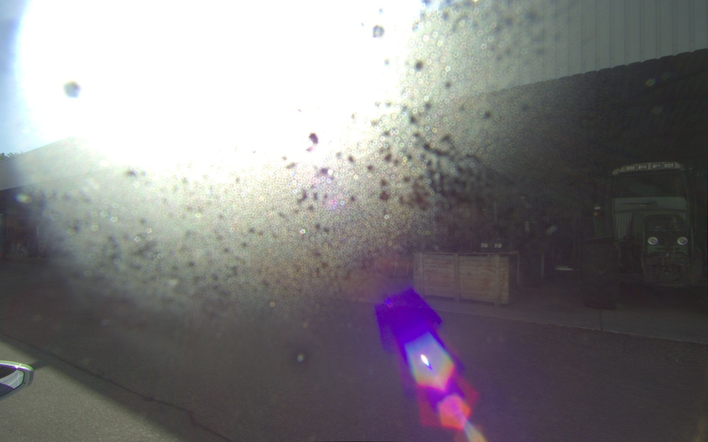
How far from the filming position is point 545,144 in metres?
13.5

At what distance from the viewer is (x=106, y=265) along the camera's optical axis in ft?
46.5

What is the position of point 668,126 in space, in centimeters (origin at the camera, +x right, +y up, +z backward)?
(987, 307, -1138)

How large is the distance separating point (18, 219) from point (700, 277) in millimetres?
39967

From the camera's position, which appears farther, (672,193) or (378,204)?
(378,204)

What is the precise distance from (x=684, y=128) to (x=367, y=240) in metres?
10.9

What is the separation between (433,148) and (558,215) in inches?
328

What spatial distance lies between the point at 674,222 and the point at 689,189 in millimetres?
2075

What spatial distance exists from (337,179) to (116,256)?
1145cm

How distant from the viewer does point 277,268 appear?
10.4 m

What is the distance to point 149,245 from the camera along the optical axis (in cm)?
1388

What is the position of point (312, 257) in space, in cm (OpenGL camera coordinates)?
(-140, -96, -1213)

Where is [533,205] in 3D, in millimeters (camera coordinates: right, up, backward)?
(5606, 667, -11346)

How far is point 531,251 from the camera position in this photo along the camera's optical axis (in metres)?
9.67

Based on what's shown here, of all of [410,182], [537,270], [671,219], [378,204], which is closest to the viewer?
[671,219]

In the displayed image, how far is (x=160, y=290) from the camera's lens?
918cm

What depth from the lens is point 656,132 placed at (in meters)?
11.9

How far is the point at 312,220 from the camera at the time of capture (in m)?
27.3

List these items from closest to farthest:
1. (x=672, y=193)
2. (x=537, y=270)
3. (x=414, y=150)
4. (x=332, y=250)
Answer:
(x=672, y=193)
(x=537, y=270)
(x=332, y=250)
(x=414, y=150)

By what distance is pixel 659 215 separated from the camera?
6657 millimetres

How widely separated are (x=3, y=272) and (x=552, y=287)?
1836 centimetres

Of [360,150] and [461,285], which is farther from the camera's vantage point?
[360,150]

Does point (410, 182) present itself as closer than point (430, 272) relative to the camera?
No
